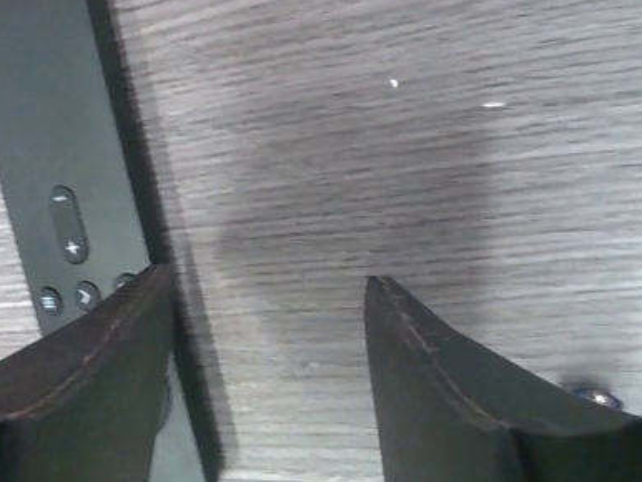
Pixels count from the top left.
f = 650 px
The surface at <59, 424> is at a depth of 7 centimetres.
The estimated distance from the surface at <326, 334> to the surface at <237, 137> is 5 centimetres.
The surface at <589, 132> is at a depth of 14 centimetres.
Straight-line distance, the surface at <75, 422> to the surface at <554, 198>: 10 centimetres.
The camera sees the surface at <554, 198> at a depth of 14 centimetres.
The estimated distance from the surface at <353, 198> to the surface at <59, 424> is 9 centimetres.
